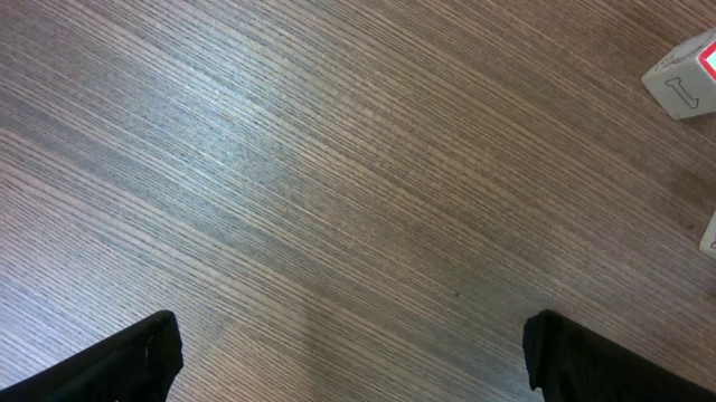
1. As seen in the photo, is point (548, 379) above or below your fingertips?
below
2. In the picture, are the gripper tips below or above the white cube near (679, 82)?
below
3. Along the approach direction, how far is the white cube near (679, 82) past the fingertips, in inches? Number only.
4.5
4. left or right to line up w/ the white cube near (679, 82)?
right
